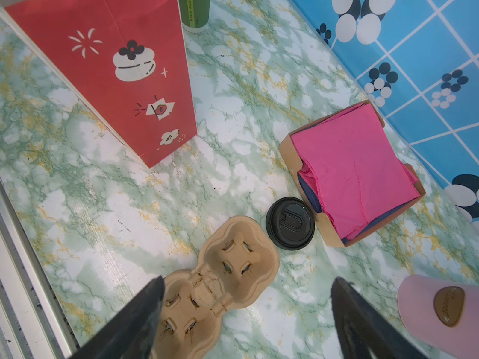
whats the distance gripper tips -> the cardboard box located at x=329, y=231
309 millimetres.
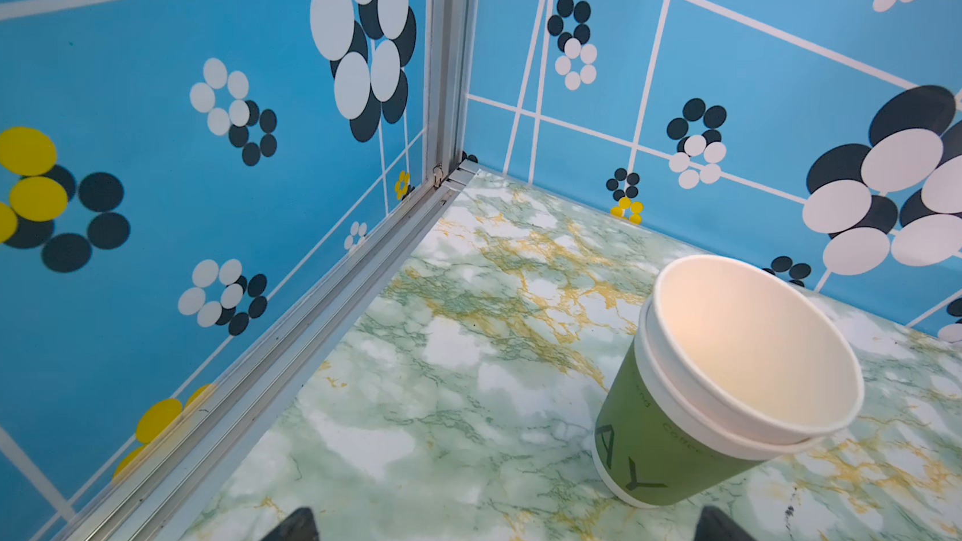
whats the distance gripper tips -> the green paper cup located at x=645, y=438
118 millimetres.
